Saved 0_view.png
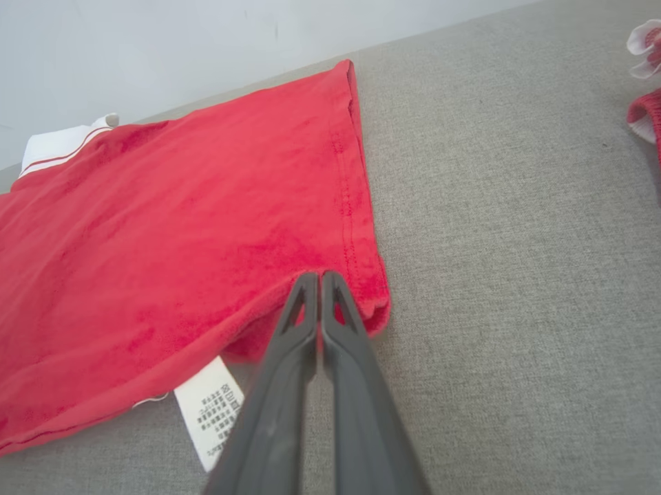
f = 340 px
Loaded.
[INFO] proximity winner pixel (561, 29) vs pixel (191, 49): Pixel (561, 29)
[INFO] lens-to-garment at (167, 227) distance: 23.6 cm
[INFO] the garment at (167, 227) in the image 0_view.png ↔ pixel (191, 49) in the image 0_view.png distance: 40.3 cm
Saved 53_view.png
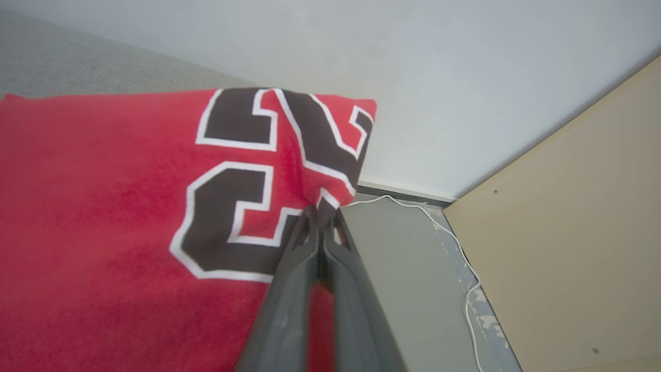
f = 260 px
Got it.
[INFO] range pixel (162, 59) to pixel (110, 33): 4.2 cm
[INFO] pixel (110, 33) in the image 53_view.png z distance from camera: 19.6 cm
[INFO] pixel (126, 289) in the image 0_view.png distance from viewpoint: 21.3 cm
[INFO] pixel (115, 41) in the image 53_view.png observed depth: 19.3 cm
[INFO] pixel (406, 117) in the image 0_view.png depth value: 24.6 cm
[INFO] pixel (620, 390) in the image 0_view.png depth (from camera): 12.5 cm
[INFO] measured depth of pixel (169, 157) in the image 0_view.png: 29.0 cm
